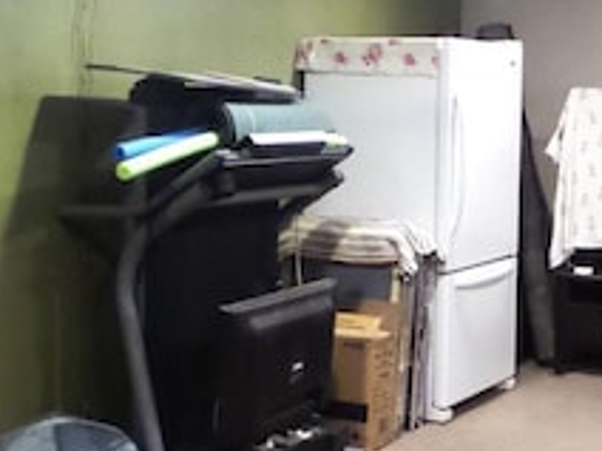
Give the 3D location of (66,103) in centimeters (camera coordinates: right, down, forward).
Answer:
(-78, -42, 438)

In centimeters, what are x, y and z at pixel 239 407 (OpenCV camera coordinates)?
(-19, 59, 416)

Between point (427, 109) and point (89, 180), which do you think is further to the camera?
point (427, 109)

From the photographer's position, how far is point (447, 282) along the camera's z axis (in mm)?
5273

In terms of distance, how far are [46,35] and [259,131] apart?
2.56ft

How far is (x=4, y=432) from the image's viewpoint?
166 inches

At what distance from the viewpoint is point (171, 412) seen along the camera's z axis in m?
4.38

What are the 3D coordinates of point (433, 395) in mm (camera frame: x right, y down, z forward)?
(561, 720, 5312)

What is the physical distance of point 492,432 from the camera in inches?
203

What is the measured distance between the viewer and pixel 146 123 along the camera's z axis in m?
4.07

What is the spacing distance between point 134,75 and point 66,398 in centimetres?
117

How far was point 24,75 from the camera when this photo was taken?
4.22 m

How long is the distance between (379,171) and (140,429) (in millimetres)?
1707

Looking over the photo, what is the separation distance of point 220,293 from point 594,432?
69.3 inches

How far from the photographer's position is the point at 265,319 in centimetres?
418

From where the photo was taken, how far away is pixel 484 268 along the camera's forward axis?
18.2ft

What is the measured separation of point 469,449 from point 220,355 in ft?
4.22

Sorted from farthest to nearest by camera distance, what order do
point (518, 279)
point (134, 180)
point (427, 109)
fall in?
point (518, 279), point (427, 109), point (134, 180)

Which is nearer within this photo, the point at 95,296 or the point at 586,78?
the point at 95,296

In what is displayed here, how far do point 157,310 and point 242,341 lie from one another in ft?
1.15

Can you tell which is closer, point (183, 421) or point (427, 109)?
point (183, 421)

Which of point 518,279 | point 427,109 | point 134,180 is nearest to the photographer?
point 134,180

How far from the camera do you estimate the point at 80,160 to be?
4454 millimetres
